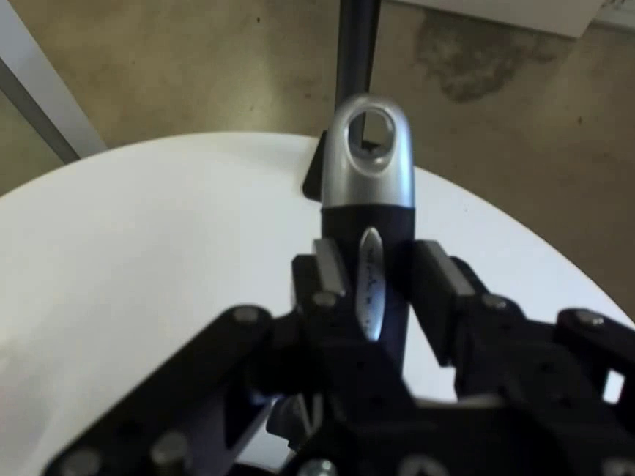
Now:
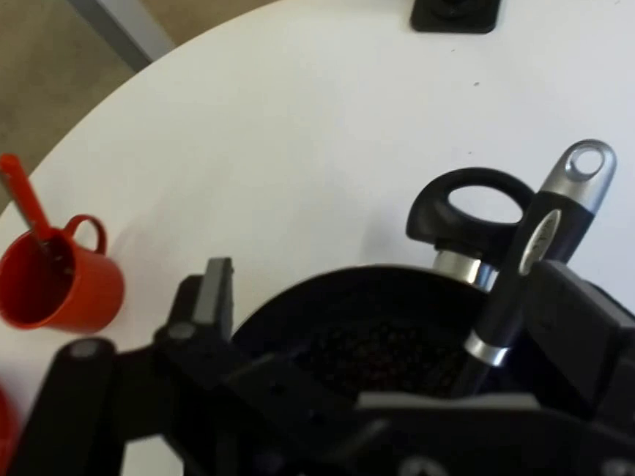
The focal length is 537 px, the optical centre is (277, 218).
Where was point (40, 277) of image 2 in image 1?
out of view
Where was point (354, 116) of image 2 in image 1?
[241, 269]
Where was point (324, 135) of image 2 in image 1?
[211, 283]
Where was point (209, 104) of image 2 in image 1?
[106, 228]
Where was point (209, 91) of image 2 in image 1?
[107, 215]
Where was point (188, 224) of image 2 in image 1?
[66, 353]
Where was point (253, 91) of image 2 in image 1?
[150, 224]
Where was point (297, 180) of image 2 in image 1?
[180, 325]
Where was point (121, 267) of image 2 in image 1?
out of view
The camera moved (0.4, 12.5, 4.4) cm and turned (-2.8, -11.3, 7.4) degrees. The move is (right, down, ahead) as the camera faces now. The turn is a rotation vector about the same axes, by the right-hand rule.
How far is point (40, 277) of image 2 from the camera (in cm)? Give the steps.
In image 1: out of view, so can't triangulate
Depth ≈ 51.9 cm
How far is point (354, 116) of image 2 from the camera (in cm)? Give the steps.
In image 1: (241, 269)
Lens distortion: small
Corrected for the turn = (241, 269) rotated by (2.8, 11.3, -7.4) degrees = (352, 240)
Parallax in y = 240 − 116 = 124 px
Pixels from centre = 240 − 218 = 22 px
Depth = (focal length × move down − pixels from centre × move ahead) / parallax = (537 × 12.5 − 22 × 4.4) / 124 = (6712.5 − 96.8) / 124 = 6615.7 / 124 = 53.4 cm
